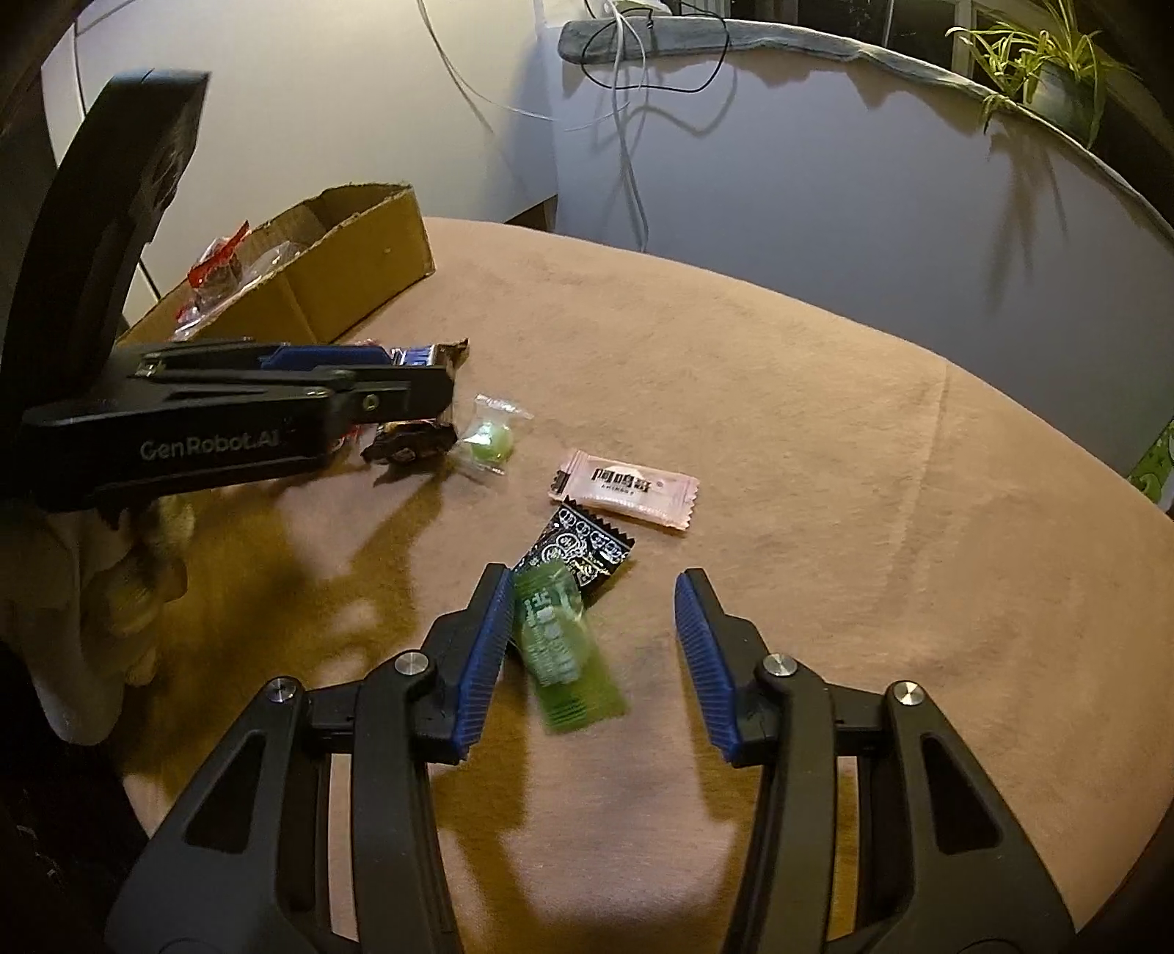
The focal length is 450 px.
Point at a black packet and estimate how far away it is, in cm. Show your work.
Pixel: (580, 551)
Opposite edges: (542, 531), (609, 578)
Apparent span = √((609 − 542)² + (578 − 531)²) = 82 px
Actual span ≈ 2.6 cm
Depth = focal length × actual span ÷ apparent span = 450 × 2.6 ÷ 82 = 14.3 cm
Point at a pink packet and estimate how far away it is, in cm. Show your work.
Pixel: (624, 489)
Opposite edges: (558, 470), (693, 507)
Apparent span = √((693 − 558)² + (507 − 470)²) = 140 px
Actual span ≈ 4.9 cm
Depth = focal length × actual span ÷ apparent span = 450 × 4.9 ÷ 140 = 15.8 cm
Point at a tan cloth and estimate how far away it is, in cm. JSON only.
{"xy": [808, 382], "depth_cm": 18.5}
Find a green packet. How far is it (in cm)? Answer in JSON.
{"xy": [562, 646], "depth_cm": 11.4}
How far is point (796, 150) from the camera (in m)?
0.433
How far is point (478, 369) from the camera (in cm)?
20.5
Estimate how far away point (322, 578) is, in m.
0.142
